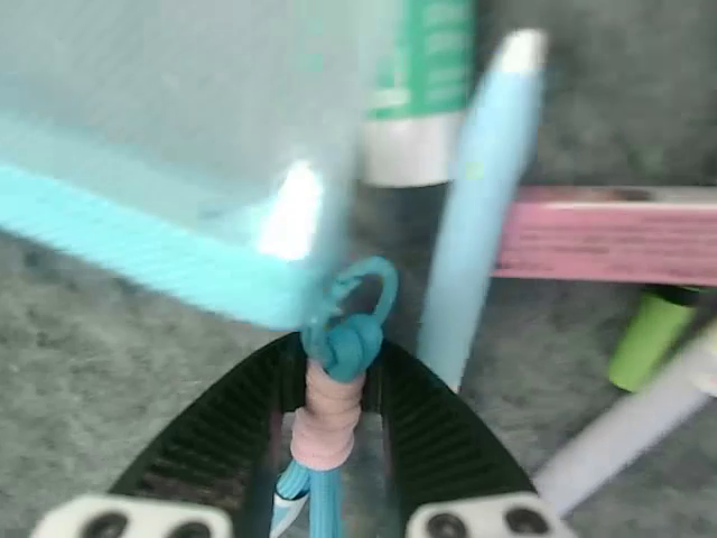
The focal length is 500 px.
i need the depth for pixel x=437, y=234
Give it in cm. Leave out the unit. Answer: 11.7
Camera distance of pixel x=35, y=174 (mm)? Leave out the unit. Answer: 109
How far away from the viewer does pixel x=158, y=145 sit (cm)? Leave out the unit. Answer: 10.8
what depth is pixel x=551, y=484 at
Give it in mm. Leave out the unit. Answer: 135
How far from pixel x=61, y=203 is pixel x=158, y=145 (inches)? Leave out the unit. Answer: 1.0
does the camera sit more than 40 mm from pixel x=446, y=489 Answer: yes
